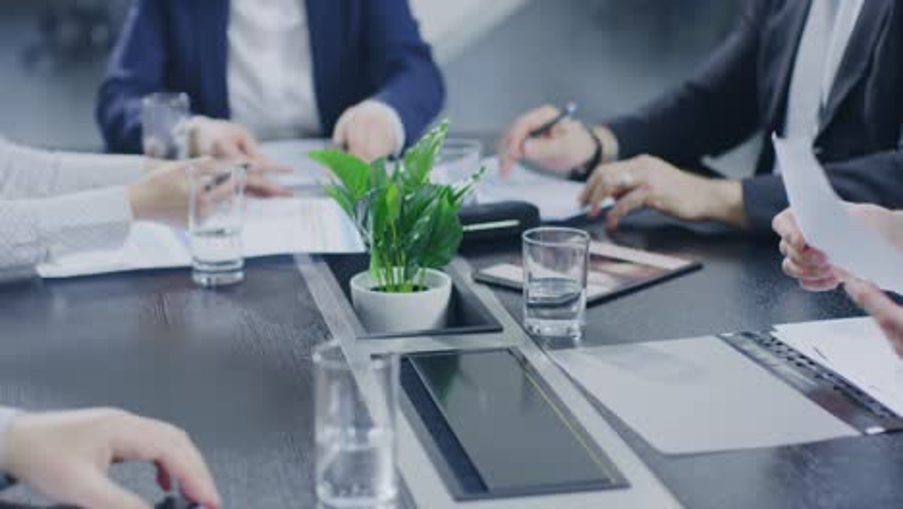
<question>Work out how far the white ceramic pot at (402, 305) is from the drinking glass at (217, 224). No need to be exact.</question>
<answer>They're about 0.3 metres apart.</answer>
<question>How far back from the lens is the drinking glass at (217, 224)? No need to be exact.</question>
<answer>2.0 metres, roughly.</answer>
<question>How far into the scene is the white ceramic pot, counting from the camera? No need to be exact.</question>
<answer>1.8 metres from the camera.</answer>
<question>Which is farther out, the spot at (155, 197) or the spot at (494, 390)?</question>
<answer>I'd go with the spot at (155, 197).</answer>
